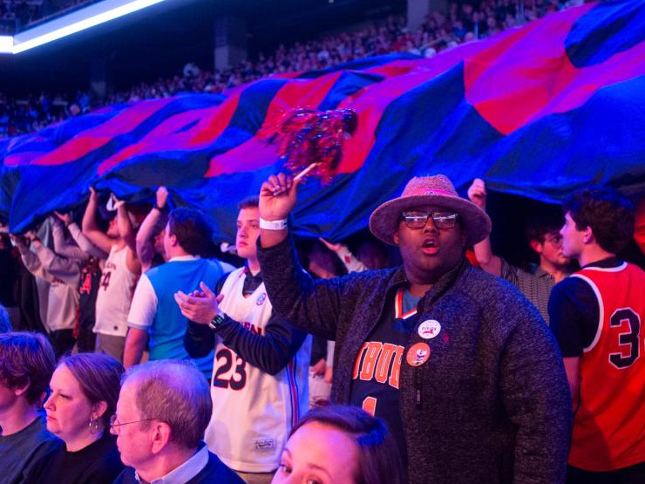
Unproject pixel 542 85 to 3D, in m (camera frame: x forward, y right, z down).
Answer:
(3.41, 1.11, -0.78)

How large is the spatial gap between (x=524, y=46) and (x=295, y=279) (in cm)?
227

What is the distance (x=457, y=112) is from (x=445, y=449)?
226 centimetres

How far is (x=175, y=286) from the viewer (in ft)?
11.1

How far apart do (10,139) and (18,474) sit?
6979mm

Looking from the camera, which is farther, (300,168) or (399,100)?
(399,100)

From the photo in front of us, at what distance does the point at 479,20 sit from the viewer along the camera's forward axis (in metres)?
12.0

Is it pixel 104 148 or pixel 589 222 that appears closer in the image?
pixel 589 222

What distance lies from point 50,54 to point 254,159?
20.6 meters

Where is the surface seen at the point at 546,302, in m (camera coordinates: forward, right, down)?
(3.25, 1.08, 0.29)

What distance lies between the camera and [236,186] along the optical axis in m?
4.43

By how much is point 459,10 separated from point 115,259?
1097cm

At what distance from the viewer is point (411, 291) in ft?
6.66

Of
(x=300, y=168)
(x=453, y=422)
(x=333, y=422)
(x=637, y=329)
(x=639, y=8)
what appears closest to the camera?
(x=333, y=422)

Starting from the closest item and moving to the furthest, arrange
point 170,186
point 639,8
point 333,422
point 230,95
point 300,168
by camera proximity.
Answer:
point 333,422, point 300,168, point 639,8, point 170,186, point 230,95

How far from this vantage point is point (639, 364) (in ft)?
7.97

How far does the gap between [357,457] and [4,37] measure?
23573 mm

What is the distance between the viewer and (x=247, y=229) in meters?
2.89

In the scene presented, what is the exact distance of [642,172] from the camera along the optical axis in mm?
2563

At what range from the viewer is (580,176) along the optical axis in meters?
2.76

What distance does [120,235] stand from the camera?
16.5 feet

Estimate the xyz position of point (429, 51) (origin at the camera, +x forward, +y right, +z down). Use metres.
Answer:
(7.31, 1.14, -2.03)

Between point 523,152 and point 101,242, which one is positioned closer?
point 523,152
